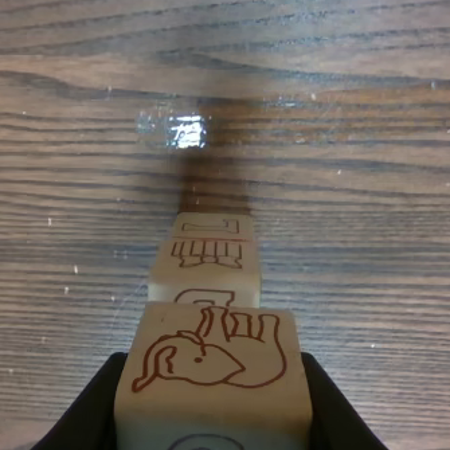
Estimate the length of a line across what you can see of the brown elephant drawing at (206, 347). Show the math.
Physical span ≈ 2.5 cm
Edge pixels: (148, 350), (280, 345)
Apparent span = √((280 − 148)² + (350 − 345)²) = 132 px
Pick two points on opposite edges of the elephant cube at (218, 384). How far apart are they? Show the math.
Physical span ≈ 3.3 cm
Edge pixels: (118, 384), (306, 384)
Apparent span = 306 − 118 = 188 px
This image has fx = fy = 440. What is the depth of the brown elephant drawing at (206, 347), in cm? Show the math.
Distance from the camera = focal length × physical span / apparent span = 440 × 2.5 / 132 = 8.3 cm
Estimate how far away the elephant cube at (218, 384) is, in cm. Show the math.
Distance from the camera = focal length × physical span / apparent span = 440 × 3.3 / 188 = 7.7 cm
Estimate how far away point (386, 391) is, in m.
0.191
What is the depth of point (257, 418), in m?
0.071
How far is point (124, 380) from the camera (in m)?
0.075
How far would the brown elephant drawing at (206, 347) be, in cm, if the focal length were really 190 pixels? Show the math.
Distance from the camera = focal length × physical span / apparent span = 190 × 2.5 / 132 = 3.6 cm
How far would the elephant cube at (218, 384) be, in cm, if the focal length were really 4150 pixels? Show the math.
Distance from the camera = focal length × physical span / apparent span = 4150 × 3.3 / 188 = 72.8 cm
